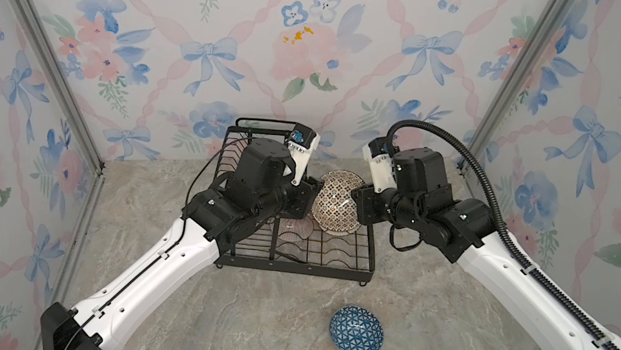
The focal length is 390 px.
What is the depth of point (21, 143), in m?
0.877
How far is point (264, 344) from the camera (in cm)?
87.2
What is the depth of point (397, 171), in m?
0.577
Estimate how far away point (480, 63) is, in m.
1.008
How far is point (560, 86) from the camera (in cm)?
89.0
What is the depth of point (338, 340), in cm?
86.3
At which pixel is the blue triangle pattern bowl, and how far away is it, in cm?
(355, 330), 88.5 cm
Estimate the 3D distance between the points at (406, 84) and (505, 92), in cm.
26.2
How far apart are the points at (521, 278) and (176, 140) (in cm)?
97.1
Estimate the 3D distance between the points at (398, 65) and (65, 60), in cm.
86.3
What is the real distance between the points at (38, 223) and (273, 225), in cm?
59.2
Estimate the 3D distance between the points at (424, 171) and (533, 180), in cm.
63.2
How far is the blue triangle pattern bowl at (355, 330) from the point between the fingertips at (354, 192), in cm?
33.5
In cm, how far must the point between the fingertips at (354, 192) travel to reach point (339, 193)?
2.9
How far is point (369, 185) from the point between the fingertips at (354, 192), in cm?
9.9
